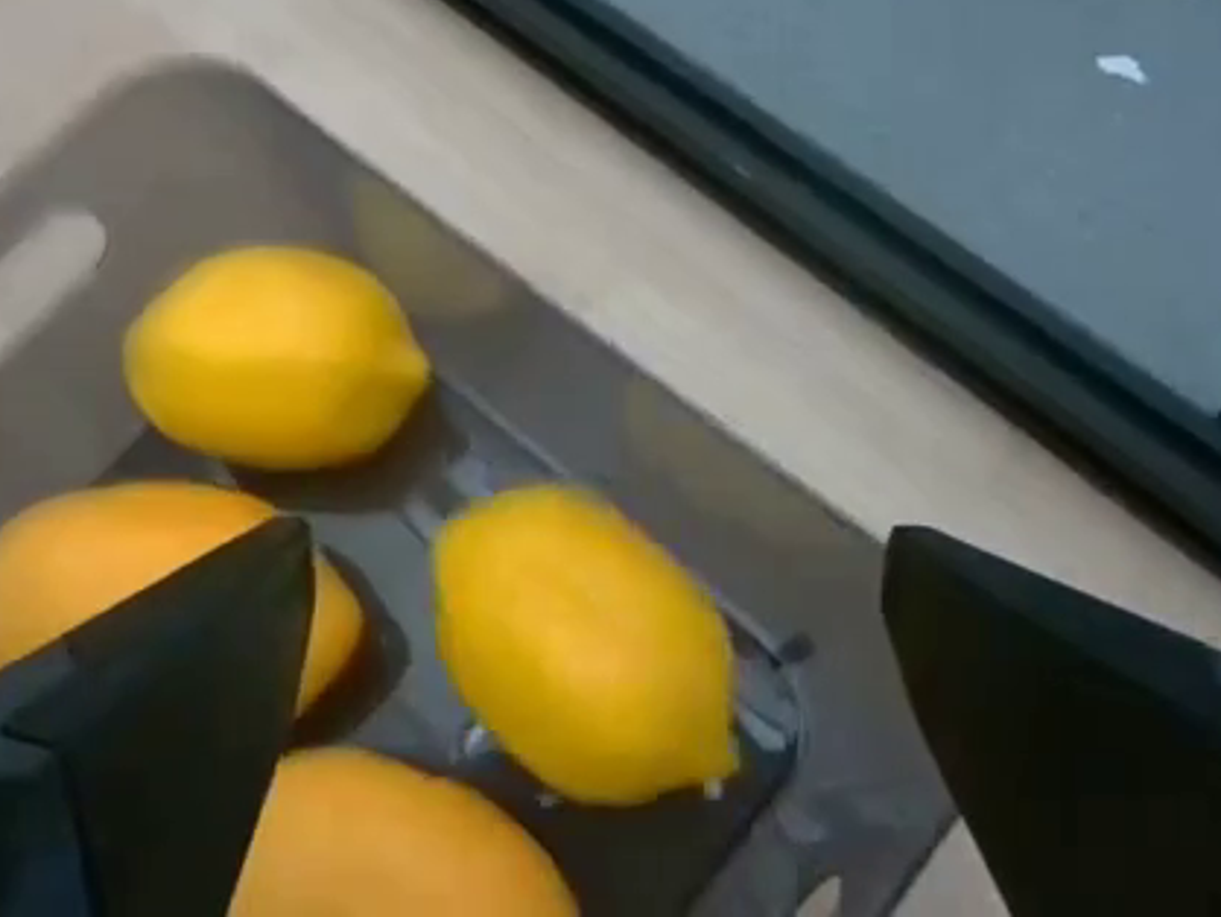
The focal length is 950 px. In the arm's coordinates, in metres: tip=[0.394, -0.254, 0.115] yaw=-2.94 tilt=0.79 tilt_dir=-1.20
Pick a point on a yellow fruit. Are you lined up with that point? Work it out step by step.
Yellow fruit: at (585, 641)
Where the gripper would land if lowered vertically: (640, 650)
Gap right in the picture ≈ -0.010 m
Gap up in the picture ≈ 0.001 m
Picture right, in the arm's axes = (cos(yaw), sin(yaw)) = (cos(-2.94), sin(-2.94)) = (-0.980, -0.200)
Picture up, in the arm's axes = (-sin(yaw), cos(yaw)) = (0.200, -0.980)
Move = gap right × picture right + gap up × picture up = -0.010 × (-0.980, -0.200) + 0.001 × (0.200, -0.980) = (0.010, 0.001) m
New position = tip + move = (0.394, -0.254) + (0.010, 0.001) = (0.404, -0.253) m
Distance to move = √(0.010² + 0.001²) = 0.010 m
Lined up (within 0.02 m)? 0.010 < 0.02, so yes
